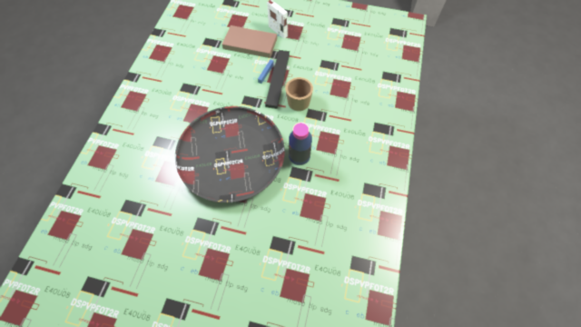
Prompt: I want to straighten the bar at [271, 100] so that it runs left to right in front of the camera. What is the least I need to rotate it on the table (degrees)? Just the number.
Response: 80

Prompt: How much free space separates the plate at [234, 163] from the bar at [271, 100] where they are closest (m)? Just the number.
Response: 0.03

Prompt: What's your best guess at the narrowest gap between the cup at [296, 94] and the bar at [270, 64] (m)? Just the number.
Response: 0.08

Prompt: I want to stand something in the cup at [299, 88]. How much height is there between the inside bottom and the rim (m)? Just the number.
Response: 0.05

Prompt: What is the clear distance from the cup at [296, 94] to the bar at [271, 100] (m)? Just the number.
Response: 0.02

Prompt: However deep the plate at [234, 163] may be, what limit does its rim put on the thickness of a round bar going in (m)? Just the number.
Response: 0.23

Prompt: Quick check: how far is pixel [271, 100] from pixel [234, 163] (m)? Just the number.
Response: 0.18

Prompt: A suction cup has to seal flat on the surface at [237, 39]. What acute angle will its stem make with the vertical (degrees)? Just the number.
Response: 0

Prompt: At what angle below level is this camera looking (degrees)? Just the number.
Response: 63

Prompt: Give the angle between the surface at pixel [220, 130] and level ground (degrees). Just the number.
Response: 1

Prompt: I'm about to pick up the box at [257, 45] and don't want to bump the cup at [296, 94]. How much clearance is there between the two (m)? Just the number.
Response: 0.13

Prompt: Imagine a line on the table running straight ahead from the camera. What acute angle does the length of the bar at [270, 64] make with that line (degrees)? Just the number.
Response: 24

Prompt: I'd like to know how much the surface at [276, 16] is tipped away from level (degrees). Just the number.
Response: 90

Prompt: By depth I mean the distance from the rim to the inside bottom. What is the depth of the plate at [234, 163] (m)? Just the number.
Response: 0.02

